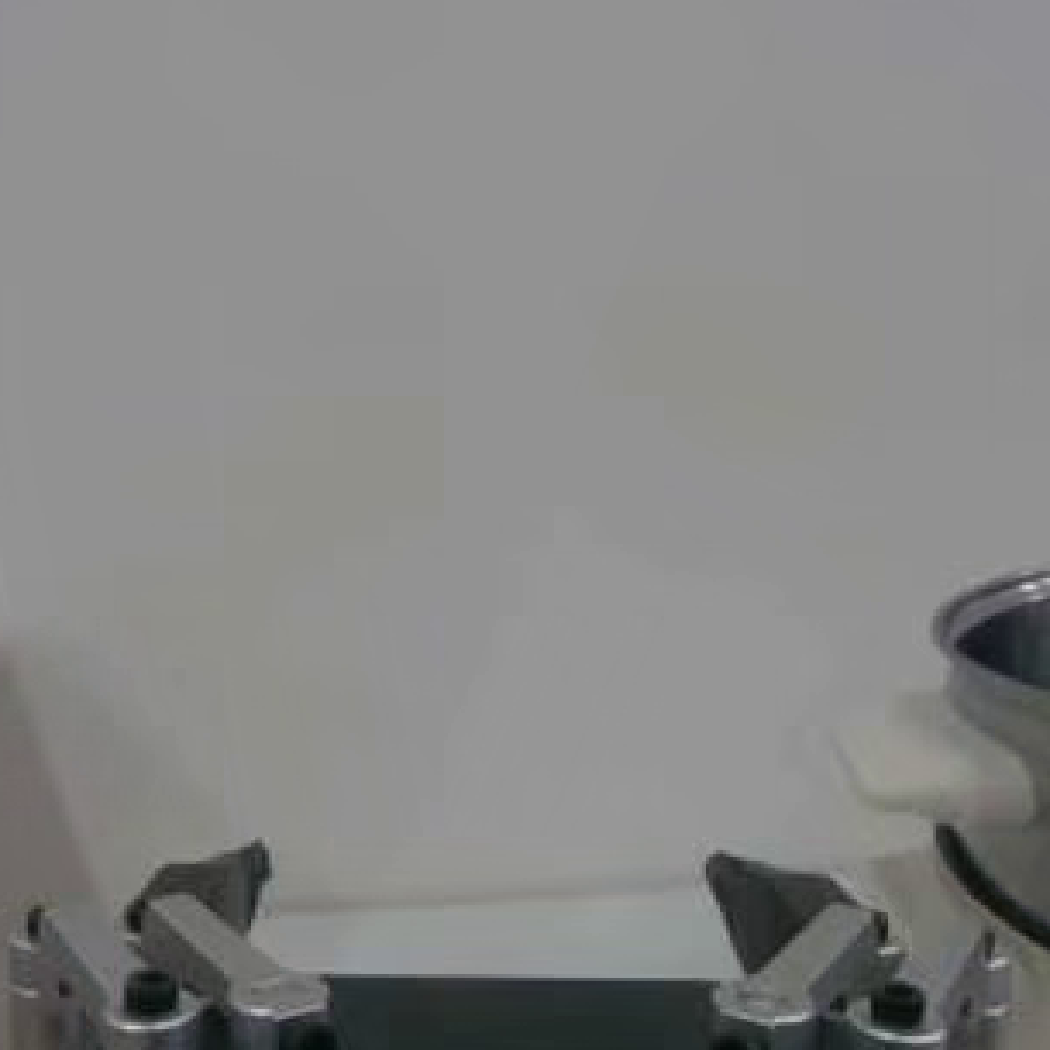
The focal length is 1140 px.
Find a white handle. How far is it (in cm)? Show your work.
Location: (920, 759)
Edge pixels: (841, 759), (1020, 759)
Span in the image = 1020 - 841 = 179 px
Physical span ≈ 4.9 cm
Depth = focal length · physical span / span in the image = 1140 · 4.9 / 179 = 31.2 cm
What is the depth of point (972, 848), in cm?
35.0
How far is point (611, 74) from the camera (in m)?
0.628
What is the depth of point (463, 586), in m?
0.684
